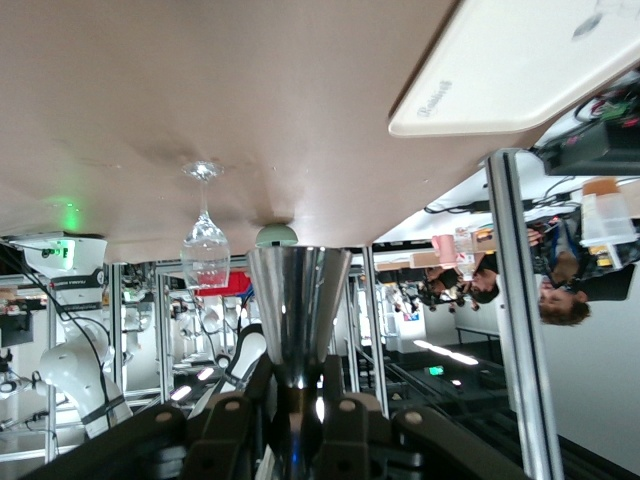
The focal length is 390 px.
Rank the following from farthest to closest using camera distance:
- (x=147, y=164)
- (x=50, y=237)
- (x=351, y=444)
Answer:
(x=50, y=237) > (x=147, y=164) > (x=351, y=444)

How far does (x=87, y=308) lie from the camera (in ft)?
3.504

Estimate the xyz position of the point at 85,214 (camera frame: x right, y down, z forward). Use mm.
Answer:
(-535, -67, 866)

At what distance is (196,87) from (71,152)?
0.254m

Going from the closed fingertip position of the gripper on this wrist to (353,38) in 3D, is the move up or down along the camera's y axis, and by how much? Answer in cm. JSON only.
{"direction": "up", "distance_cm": 24.5}

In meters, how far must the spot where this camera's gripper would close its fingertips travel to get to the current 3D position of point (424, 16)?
0.313

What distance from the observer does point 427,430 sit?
104mm

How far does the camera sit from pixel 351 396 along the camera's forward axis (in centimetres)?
12.4

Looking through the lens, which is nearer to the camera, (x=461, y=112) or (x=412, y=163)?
(x=461, y=112)

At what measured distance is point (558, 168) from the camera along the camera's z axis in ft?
2.178

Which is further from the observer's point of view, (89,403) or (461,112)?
(89,403)

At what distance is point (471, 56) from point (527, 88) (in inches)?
4.78

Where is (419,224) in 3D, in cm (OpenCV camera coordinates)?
(36.4, -7.5, 146.5)

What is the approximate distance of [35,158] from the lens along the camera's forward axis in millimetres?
537

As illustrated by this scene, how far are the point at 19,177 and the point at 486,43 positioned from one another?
678 mm

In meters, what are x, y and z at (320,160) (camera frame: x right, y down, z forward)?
(-0.005, -0.139, 0.646)

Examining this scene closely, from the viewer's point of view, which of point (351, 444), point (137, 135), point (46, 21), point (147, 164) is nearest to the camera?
point (351, 444)

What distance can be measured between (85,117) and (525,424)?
0.737m

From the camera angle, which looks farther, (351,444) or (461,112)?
(461,112)

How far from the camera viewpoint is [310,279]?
13.3 cm

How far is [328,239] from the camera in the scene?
5.189 feet

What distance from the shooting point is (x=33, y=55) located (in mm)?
329

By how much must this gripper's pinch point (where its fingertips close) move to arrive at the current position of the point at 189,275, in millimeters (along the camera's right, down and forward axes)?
(-201, -13, 447)

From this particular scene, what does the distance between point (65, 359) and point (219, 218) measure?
521 millimetres

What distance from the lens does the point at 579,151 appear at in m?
0.621

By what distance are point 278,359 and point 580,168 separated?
0.706 meters

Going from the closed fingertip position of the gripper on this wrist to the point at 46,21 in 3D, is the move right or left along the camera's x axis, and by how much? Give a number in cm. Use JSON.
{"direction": "left", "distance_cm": 20.0}
